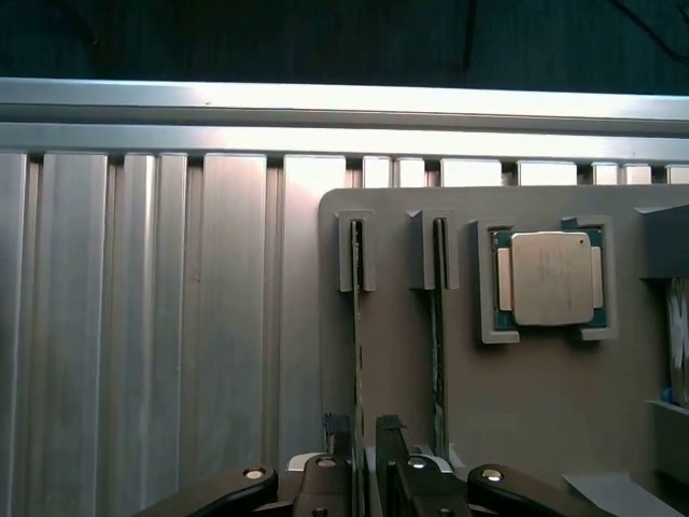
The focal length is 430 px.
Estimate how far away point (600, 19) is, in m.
1.13
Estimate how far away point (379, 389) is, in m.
0.20
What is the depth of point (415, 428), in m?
0.20
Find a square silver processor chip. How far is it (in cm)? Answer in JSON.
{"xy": [551, 261], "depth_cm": 19.3}
